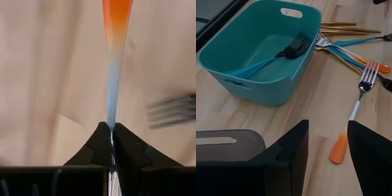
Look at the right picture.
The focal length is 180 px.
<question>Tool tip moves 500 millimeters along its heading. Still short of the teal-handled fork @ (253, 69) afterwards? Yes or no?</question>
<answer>no</answer>
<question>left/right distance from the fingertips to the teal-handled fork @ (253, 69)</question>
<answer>left: 125 millimeters</answer>
